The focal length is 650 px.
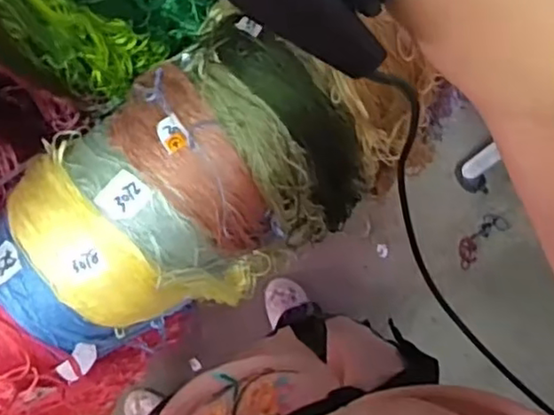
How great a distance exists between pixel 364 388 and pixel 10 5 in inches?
14.49

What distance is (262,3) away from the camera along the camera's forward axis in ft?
0.74

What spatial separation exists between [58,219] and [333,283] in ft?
3.67

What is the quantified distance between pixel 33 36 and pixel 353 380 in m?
0.34

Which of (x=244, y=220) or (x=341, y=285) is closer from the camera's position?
(x=244, y=220)

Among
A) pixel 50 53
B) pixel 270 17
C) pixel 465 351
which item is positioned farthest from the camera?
pixel 465 351

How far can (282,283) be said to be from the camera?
1371 millimetres

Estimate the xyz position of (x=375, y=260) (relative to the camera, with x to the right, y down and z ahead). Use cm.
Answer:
(21.4, 11.4, 139.9)

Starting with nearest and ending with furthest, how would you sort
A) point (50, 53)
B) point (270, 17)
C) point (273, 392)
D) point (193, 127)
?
1. point (270, 17)
2. point (193, 127)
3. point (50, 53)
4. point (273, 392)

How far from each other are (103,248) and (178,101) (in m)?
0.10

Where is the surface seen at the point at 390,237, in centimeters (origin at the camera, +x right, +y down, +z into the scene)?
(24.0, 6.3, 136.8)

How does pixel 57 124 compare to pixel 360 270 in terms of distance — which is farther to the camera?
pixel 360 270

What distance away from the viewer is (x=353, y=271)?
1.43 m

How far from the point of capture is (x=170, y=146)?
1.221ft

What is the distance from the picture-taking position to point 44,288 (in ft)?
1.21

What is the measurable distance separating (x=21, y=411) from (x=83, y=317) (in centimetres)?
8.5

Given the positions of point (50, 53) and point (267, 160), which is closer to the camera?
point (267, 160)

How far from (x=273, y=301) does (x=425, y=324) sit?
1.067ft

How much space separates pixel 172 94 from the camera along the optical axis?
1.255 ft

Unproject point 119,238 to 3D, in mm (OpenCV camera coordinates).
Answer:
(-91, 18, 375)

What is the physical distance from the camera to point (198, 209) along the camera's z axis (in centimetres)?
38.5

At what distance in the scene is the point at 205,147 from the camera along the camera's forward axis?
0.37m

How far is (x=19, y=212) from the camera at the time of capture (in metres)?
0.38
